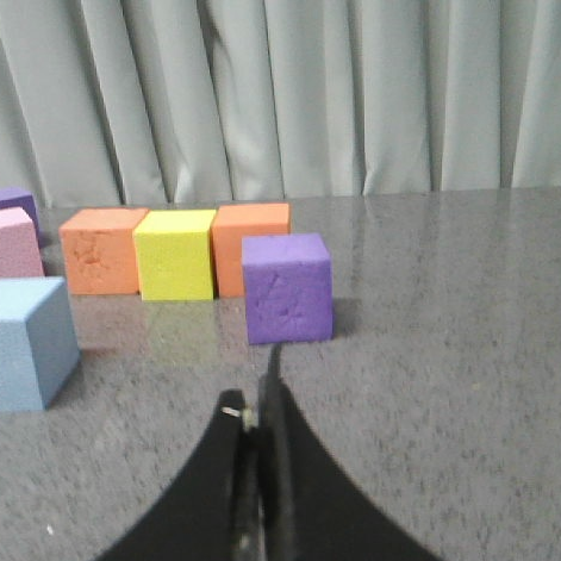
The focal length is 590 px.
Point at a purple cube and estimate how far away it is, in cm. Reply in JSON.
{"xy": [287, 267], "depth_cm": 38.0}
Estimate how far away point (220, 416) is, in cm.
10.0
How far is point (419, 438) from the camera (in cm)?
29.8
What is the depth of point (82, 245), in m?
0.487
